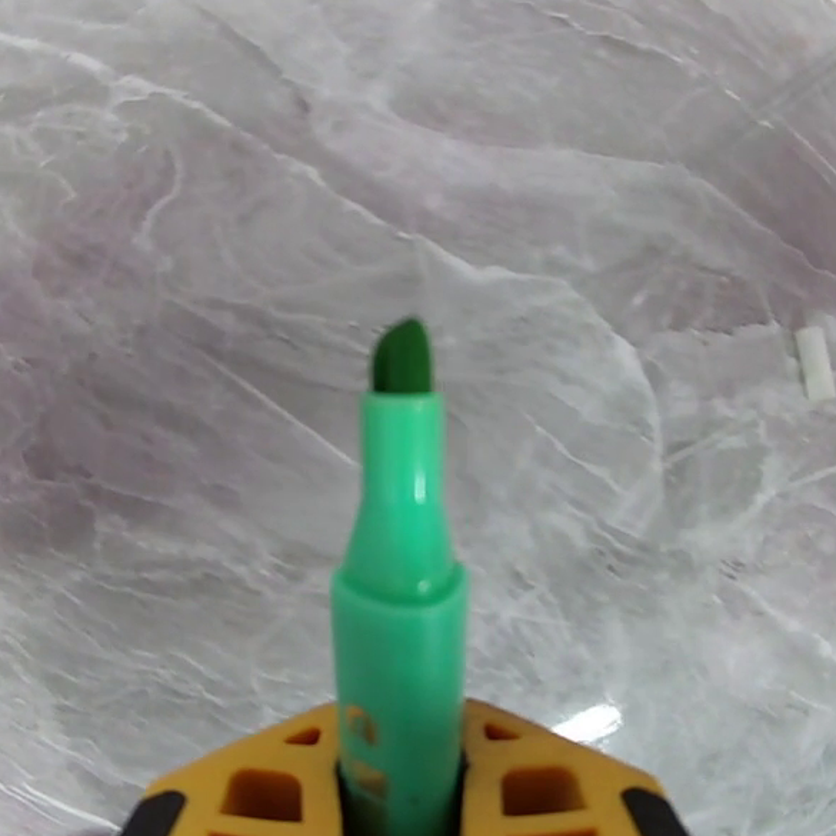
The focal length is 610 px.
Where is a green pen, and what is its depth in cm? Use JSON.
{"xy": [397, 582], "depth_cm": 6.9}
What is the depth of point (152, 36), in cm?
17.6
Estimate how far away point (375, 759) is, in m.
0.07
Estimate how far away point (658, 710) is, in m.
0.20
